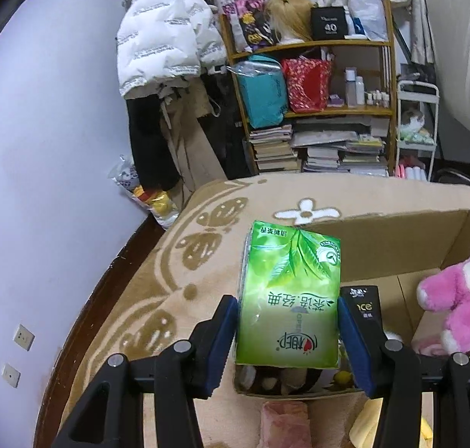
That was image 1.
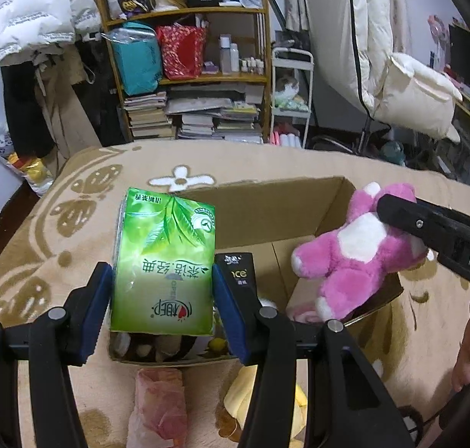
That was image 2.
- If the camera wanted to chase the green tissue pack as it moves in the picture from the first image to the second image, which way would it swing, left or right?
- left
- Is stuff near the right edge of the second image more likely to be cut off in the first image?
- yes
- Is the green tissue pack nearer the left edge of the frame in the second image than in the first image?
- yes
